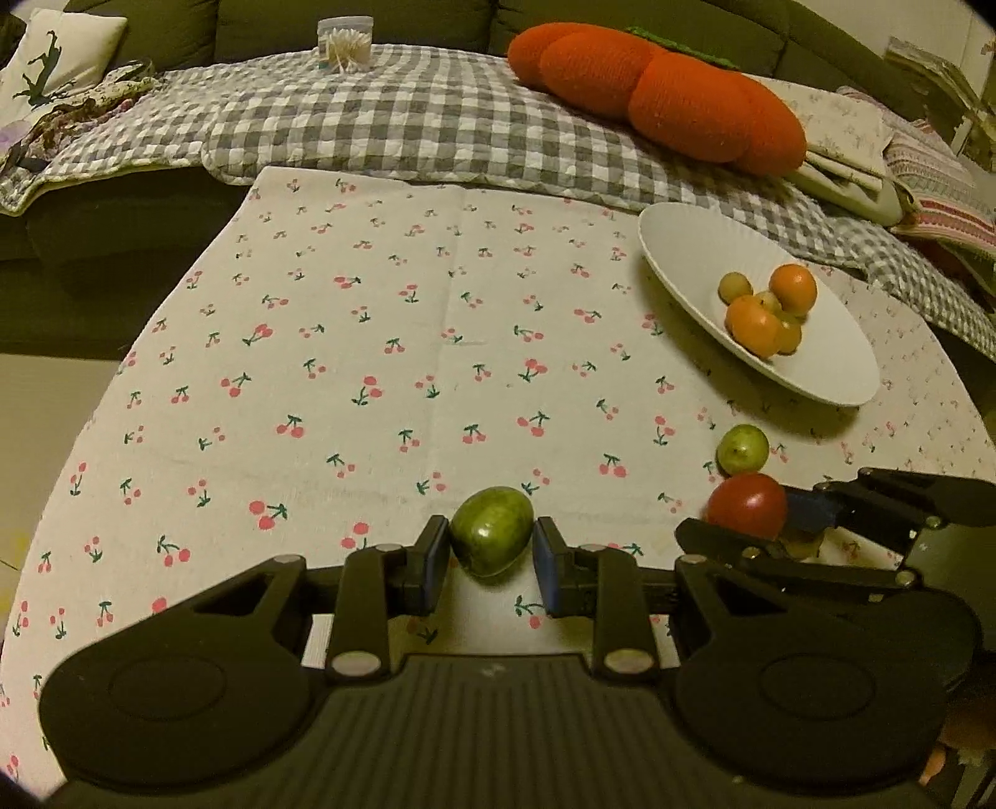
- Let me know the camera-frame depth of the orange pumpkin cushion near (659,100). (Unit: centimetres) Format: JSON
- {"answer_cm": 32.7}
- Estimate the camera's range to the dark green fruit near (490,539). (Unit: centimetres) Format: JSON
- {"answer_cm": 14.3}
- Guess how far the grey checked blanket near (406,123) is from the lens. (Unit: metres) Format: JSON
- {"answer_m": 0.342}
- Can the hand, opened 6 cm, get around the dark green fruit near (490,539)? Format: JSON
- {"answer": true}
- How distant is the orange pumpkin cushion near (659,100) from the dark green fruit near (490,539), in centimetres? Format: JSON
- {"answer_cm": 40.4}
